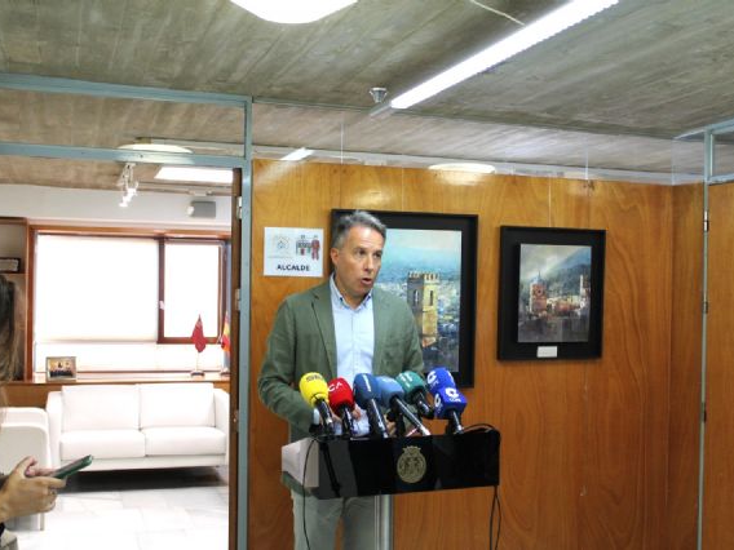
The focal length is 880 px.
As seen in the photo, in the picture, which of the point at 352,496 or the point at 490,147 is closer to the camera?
the point at 352,496

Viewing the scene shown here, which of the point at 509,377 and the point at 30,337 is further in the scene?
the point at 30,337

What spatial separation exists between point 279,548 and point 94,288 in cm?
704

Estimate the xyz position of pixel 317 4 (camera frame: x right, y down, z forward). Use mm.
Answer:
(-162, -881, 2850)

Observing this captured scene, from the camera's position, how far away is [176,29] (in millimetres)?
3528

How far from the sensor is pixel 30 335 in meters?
9.97

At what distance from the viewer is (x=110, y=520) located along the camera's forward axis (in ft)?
21.5

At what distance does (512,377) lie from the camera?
506 centimetres

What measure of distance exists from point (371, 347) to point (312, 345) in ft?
0.81

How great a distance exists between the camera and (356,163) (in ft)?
15.7

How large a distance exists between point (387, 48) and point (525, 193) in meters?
1.65

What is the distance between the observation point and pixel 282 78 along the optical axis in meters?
4.29

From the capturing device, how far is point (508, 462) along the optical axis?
504cm

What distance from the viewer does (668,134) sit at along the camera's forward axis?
5.46m

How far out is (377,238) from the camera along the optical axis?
361 cm

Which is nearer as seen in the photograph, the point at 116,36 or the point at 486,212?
the point at 116,36

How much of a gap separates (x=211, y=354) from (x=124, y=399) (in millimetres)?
2602

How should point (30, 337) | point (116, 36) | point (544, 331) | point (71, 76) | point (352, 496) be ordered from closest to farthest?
1. point (352, 496)
2. point (116, 36)
3. point (71, 76)
4. point (544, 331)
5. point (30, 337)

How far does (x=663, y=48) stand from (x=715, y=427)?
2.33 m

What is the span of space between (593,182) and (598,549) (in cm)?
218

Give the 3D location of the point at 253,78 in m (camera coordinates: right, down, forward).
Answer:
(-0.55, -0.97, 4.29)

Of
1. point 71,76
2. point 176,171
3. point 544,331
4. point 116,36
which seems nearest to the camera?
point 116,36

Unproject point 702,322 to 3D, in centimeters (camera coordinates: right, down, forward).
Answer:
(196, 28, 514)
